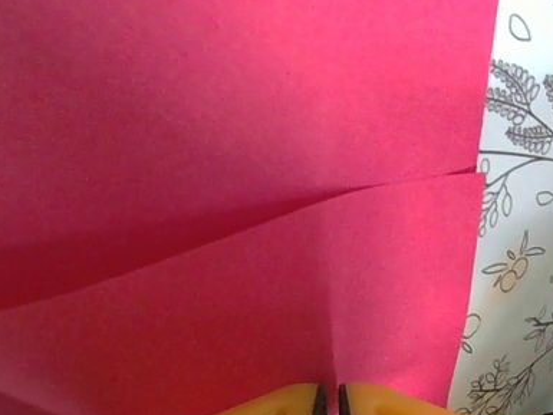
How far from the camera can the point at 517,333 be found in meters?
0.121

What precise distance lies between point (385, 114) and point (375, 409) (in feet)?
0.142

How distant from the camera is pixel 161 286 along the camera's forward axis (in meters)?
0.073

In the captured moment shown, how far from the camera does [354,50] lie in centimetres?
7.8

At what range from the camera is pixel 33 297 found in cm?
6.6

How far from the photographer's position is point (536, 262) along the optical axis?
0.117 meters

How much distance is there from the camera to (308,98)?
0.076 metres

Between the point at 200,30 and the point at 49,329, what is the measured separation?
3.9 cm

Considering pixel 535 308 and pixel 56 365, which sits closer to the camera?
pixel 56 365

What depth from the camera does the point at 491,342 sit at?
0.384 ft

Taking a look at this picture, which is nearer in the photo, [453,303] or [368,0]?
[368,0]

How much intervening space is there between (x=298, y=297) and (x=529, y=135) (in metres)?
0.056

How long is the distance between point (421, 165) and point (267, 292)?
33 mm

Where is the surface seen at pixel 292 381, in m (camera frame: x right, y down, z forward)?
(0.003, 0.028, 0.090)

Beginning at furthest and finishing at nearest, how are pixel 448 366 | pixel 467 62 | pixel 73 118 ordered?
pixel 448 366
pixel 467 62
pixel 73 118

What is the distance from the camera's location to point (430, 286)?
10.0cm

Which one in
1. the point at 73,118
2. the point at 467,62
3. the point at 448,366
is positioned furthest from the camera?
the point at 448,366

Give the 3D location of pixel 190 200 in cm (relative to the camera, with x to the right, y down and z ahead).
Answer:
(-1.1, -0.1, 7.2)

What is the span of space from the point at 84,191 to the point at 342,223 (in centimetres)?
3.7

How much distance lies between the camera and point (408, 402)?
0.079m

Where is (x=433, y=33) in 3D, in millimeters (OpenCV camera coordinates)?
(24, -27, 84)

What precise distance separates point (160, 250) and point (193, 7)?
0.098ft

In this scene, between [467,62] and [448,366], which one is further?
[448,366]
